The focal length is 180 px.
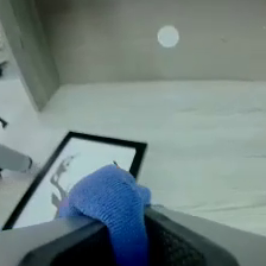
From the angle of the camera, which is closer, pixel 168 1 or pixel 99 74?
pixel 168 1

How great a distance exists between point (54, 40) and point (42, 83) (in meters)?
0.116

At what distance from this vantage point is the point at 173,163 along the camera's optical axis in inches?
10.51

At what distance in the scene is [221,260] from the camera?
0.054 meters

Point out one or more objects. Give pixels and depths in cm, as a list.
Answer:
- soft blue cloth (108, 207): 9.3 cm

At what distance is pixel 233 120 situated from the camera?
317mm

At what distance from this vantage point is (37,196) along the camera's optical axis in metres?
0.241

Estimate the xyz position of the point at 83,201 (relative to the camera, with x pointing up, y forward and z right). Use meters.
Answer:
(-0.040, 0.099, -0.028)

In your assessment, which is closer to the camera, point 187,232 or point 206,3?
point 187,232

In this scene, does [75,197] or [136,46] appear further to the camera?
[136,46]

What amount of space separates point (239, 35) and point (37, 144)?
0.503 m

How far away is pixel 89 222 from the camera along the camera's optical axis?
8.8 centimetres

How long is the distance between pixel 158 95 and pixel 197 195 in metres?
0.243

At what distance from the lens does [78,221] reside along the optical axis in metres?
0.089

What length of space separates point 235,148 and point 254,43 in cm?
28.3

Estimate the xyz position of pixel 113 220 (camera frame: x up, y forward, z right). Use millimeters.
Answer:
(-46, 90, -10)

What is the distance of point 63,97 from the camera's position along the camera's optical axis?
44.0 centimetres

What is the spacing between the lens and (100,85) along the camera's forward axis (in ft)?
1.520
